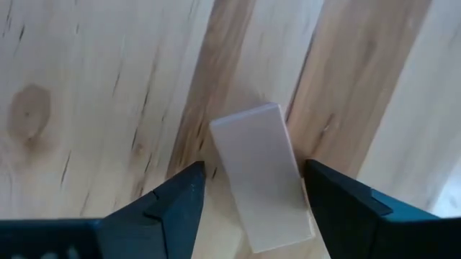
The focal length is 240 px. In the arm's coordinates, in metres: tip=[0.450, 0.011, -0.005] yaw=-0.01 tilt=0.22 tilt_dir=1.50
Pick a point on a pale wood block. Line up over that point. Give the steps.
Pale wood block: at (263, 180)
Where the gripper would land: (257, 169)
Gap right in the picture ≈ 0.001 m
Gap up in the picture ≈ -0.002 m
Picture right, in the arm's axes = (cos(yaw), sin(yaw)) = (cos(-0.01), sin(-0.01)) = (1.000, -0.010)
Picture up, in the arm's axes = (-sin(yaw), cos(yaw)) = (0.010, 1.000)
Move = gap right × picture right + gap up × picture up = 0.001 × (1.000, -0.010) + (-0.002) × (0.010, 1.000) = (0.001, -0.002) m
Target = tip + move = (0.450, 0.011) + (0.001, -0.002) = (0.451, 0.009) m
Distance to move = √(0.001² + (-0.002)²) = 0.002 m
Lined up to begin with (within 0.02 m)? 0.002 < 0.02, so yes
